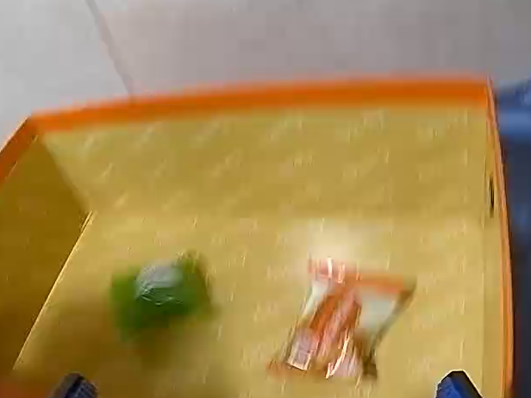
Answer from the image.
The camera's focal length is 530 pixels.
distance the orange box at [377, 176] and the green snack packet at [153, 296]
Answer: 6.8 inches.
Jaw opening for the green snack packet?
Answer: 1.7 inches.
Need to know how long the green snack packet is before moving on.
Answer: 2.7 inches.
